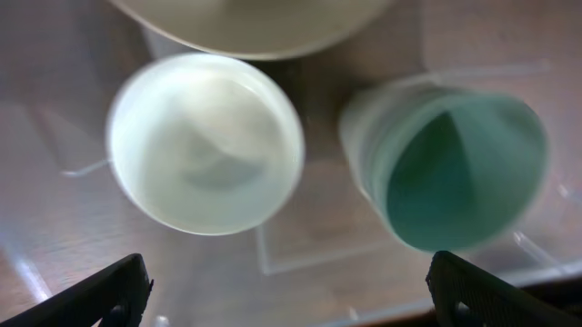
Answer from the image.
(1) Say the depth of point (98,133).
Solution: Close to 24.1 centimetres.
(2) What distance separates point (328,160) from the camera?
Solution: Roughly 26.4 centimetres from the viewpoint.
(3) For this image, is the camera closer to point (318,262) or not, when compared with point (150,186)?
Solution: no
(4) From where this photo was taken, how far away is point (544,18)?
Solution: Maybe 23.5 centimetres.
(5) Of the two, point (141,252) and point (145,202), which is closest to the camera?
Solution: Closer: point (145,202)
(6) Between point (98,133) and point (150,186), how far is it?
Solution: Roughly 9.2 centimetres in a straight line.
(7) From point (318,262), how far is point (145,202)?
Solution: About 18.2 centimetres, straight-line.
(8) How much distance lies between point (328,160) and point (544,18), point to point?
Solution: Around 20.7 centimetres.
